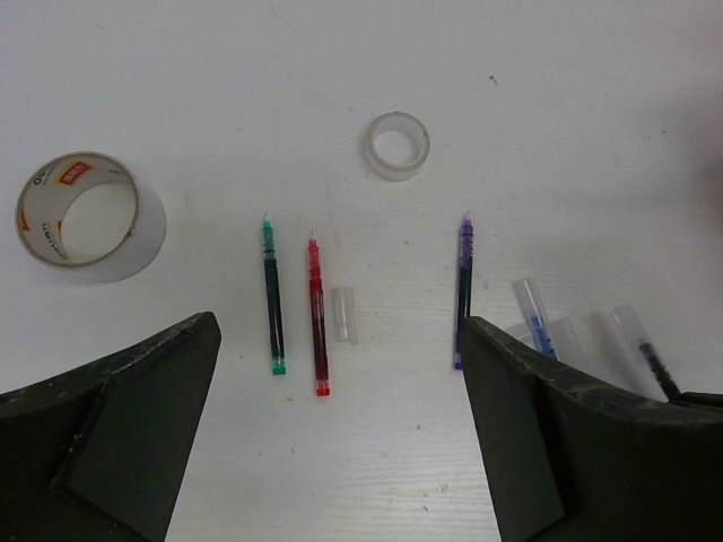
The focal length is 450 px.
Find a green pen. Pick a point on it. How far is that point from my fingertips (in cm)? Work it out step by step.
Where the fingertips would meet: pixel (337, 325), depth ≈ 14.9 cm
Green pen: pixel (269, 254), depth ≈ 33.3 cm
Ahead = object depth - fingertip depth = 33.3 - 14.9 = 18.4 cm
Right of the fingertips ≈ -5.7 cm
Down from the fingertips ≈ -3.2 cm
Straight-line distance = √(ahead² + right² + down²) = √(18.4² + (-5.7)² + (-3.2)²) = 19.5 cm
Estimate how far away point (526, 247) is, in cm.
34.8
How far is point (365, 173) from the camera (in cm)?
35.5
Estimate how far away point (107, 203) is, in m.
0.342
